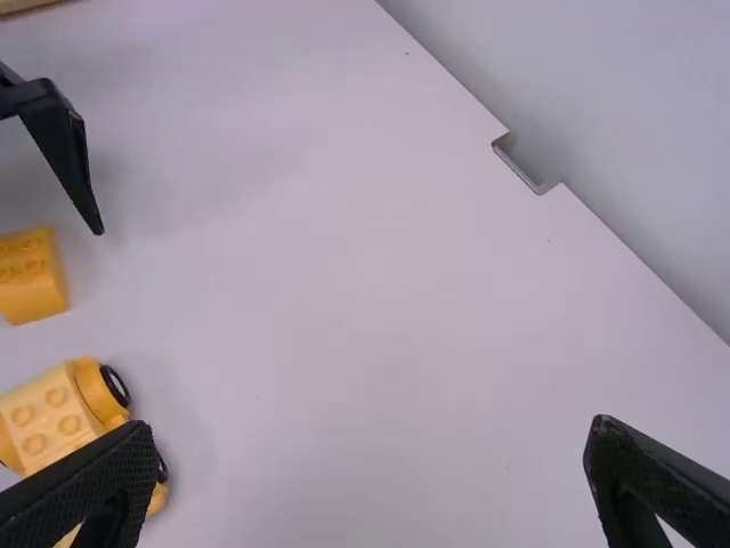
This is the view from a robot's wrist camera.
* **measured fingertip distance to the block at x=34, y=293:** 26.3 cm
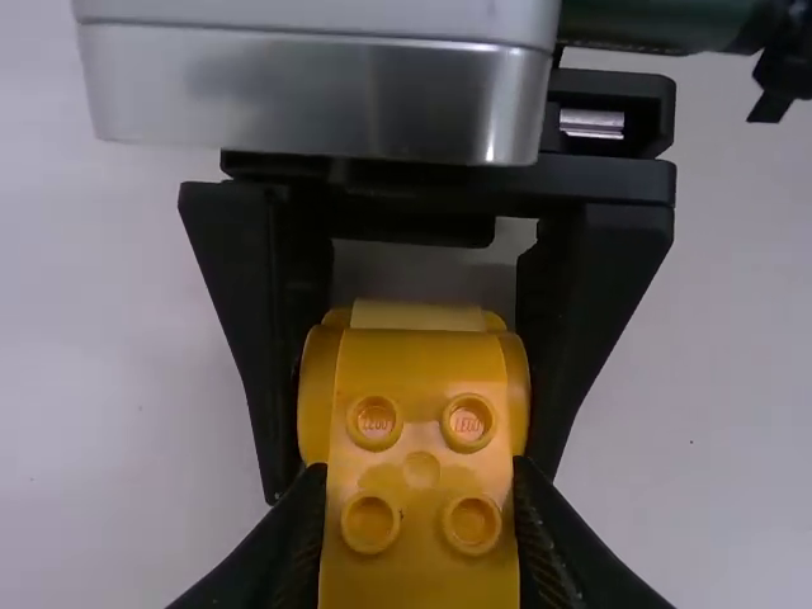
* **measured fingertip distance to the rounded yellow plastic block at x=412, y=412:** 1.7 cm
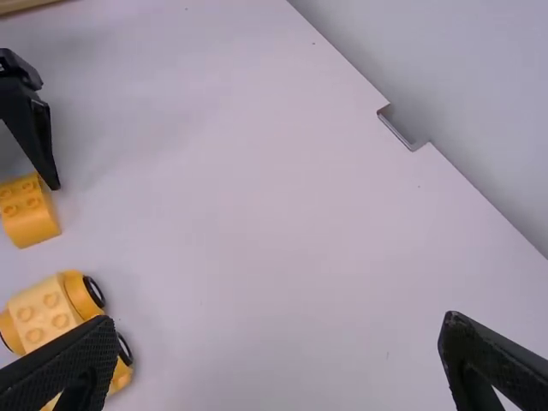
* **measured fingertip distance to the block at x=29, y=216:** 25.9 cm
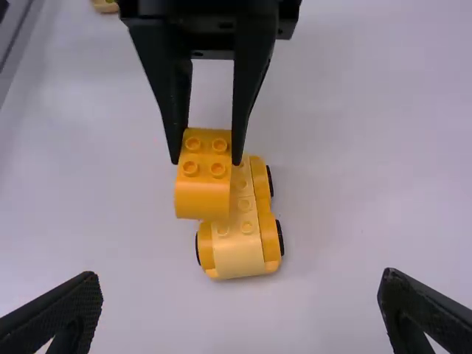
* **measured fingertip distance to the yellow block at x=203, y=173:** 8.4 cm
